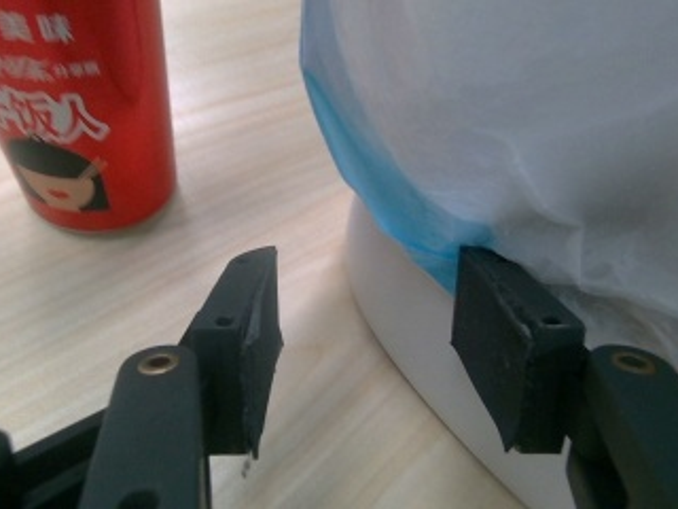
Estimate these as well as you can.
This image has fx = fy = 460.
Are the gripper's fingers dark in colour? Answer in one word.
Yes
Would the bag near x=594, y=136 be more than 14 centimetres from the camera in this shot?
no
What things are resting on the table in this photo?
A red can and a white container with a plastic bag over it
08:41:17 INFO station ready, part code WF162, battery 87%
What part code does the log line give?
The log line gives the part code WF162.
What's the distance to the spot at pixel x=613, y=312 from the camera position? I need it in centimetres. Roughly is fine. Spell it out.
eight centimetres
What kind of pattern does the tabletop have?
Light wood grain
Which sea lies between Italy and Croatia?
The Adriatic Sea lies between Italy and Croatia.
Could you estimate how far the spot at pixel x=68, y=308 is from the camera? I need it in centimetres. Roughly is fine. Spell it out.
fifteen centimetres
